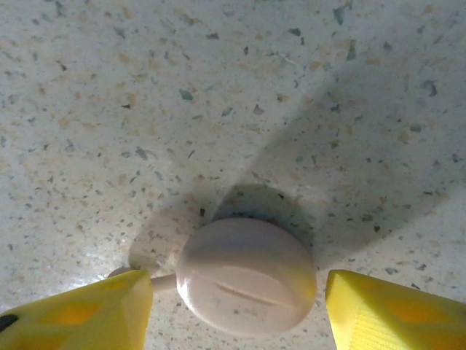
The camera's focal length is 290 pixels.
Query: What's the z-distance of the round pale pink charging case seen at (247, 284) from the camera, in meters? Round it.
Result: 0.09 m
